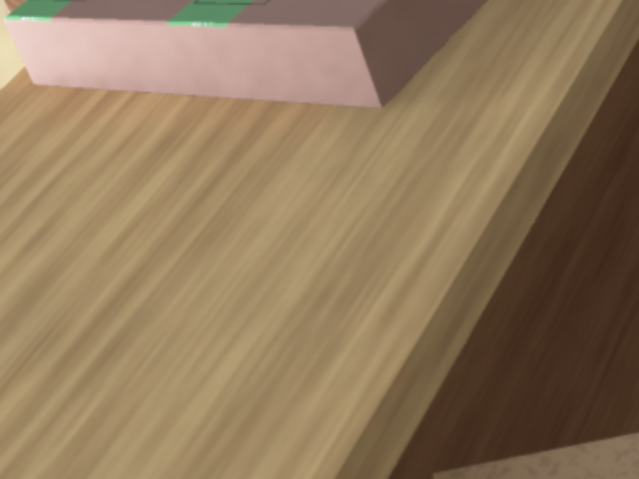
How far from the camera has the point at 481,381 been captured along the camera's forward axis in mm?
471

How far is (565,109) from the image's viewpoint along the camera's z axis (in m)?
0.432

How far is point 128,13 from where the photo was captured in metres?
0.502

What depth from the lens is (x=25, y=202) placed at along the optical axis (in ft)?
1.574

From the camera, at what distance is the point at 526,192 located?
41.2 cm

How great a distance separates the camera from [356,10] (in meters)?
0.452

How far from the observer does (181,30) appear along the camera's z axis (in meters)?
0.485

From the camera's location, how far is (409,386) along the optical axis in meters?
0.363

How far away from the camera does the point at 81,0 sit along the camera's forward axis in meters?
0.522
